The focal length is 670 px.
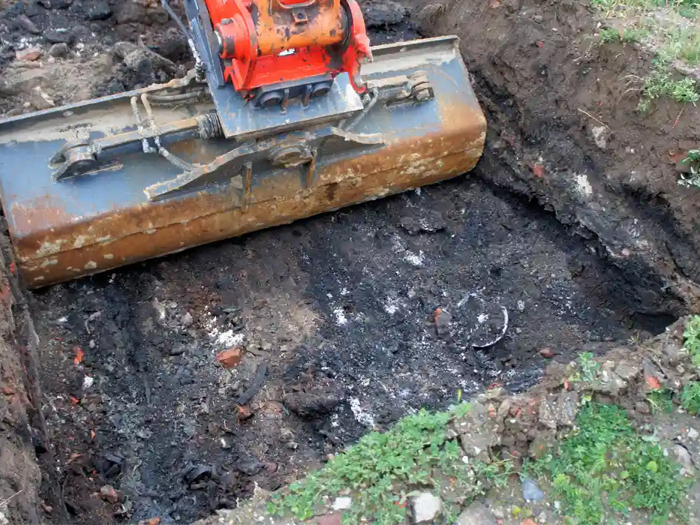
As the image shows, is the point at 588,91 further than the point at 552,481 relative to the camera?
Yes

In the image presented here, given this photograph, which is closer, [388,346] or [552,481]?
[552,481]

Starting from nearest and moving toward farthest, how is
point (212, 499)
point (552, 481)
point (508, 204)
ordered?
1. point (552, 481)
2. point (212, 499)
3. point (508, 204)

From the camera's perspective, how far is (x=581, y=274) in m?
5.32

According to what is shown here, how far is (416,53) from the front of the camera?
18.2ft

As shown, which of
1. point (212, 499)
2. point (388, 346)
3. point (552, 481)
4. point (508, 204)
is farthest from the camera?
point (508, 204)

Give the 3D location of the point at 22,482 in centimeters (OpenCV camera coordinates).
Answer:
(-159, 107, 328)

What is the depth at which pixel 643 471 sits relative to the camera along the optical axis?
10.9 ft

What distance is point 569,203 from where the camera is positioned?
5.46 metres

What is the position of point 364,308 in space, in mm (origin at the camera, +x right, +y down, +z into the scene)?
(109, 352, 5069)

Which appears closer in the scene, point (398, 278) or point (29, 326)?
point (29, 326)

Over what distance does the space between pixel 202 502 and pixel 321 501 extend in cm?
113

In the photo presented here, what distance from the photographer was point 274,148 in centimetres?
459

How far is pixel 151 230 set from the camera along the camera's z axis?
15.7 feet

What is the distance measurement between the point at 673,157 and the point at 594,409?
2341mm

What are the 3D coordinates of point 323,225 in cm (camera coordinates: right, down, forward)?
(-22, -31, 556)

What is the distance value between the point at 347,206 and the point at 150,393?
2.20 meters

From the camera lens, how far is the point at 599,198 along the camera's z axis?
5.31 metres

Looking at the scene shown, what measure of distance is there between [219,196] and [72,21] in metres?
2.46

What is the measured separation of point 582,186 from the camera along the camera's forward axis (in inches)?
212

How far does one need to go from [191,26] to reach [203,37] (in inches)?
14.3

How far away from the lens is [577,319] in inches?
200

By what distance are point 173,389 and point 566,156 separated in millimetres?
3592
